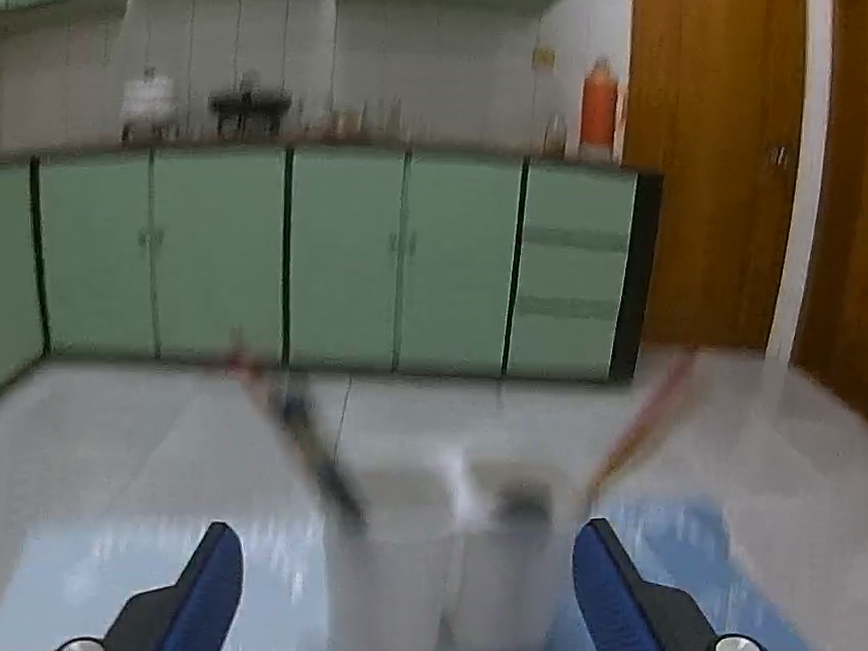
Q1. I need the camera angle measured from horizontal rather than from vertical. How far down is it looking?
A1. 17 degrees.

